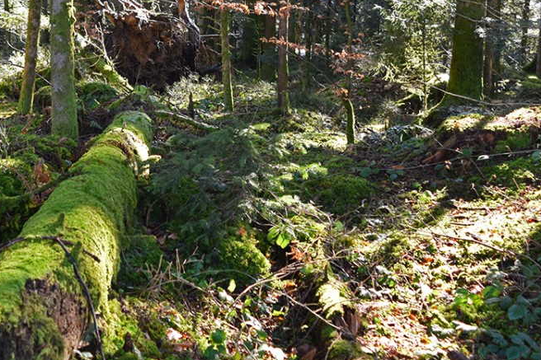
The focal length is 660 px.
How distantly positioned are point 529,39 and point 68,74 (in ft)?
59.9

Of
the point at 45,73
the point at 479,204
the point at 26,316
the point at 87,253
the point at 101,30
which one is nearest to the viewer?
the point at 26,316

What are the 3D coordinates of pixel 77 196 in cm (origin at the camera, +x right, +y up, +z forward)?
(-150, -13, 504)

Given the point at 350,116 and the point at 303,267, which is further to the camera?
the point at 350,116

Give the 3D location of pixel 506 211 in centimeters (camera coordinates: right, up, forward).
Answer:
(239, -28, 738)

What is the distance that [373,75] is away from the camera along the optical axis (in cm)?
1415

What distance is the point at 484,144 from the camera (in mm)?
8898

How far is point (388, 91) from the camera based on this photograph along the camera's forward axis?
15025mm

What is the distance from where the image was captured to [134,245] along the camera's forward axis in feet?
18.5

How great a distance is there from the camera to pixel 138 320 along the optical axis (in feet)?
15.1

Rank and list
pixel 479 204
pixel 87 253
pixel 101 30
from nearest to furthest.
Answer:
1. pixel 87 253
2. pixel 479 204
3. pixel 101 30

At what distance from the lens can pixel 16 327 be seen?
3136 millimetres

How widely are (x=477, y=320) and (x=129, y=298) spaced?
8.97 feet

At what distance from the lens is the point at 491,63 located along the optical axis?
17143 mm

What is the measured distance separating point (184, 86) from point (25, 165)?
9.87m

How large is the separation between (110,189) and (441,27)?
842cm

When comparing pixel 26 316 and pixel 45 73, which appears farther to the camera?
pixel 45 73

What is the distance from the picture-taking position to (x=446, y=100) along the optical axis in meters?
12.0

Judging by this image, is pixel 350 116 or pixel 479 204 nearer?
pixel 479 204

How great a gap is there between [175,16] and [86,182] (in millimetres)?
10594

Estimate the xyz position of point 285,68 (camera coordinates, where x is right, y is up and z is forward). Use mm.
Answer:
(261, 2077, 12282)

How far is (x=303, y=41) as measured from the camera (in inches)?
872

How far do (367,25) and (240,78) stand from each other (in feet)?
20.0
